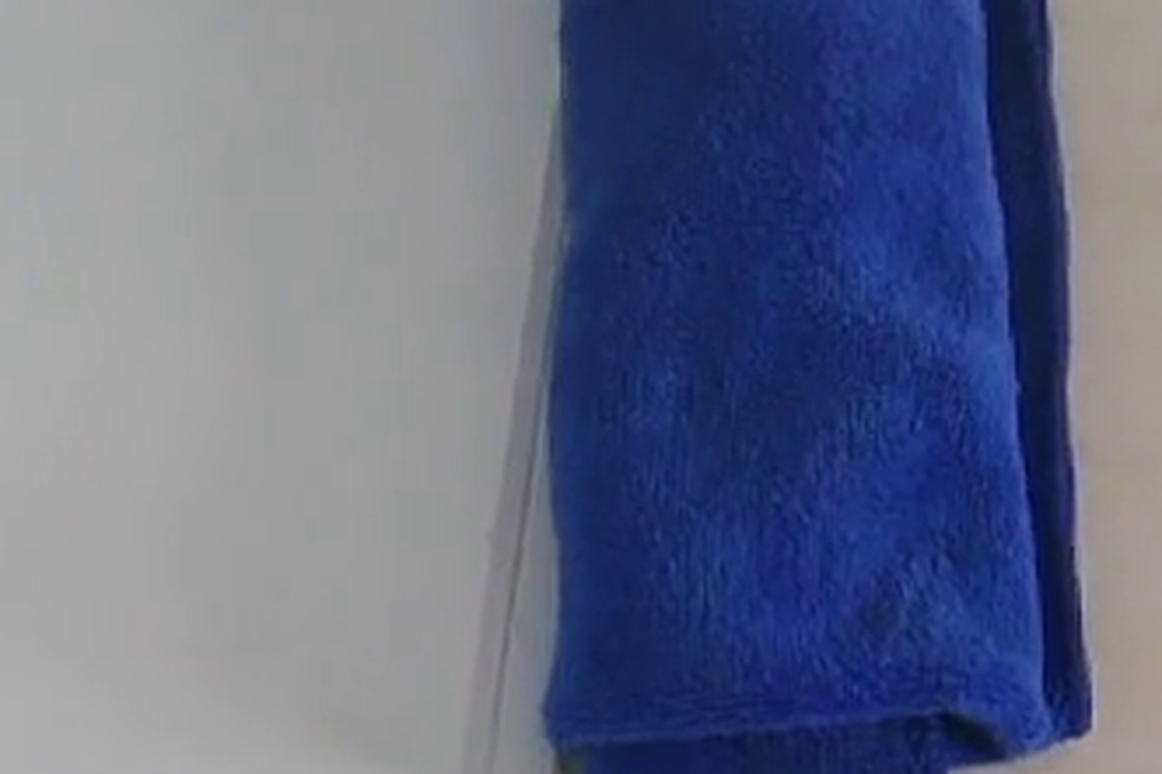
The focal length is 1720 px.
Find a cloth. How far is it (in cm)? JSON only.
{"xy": [813, 450], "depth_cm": 23.9}
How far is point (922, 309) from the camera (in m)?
0.247
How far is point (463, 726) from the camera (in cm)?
26.3
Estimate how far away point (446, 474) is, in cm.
27.2
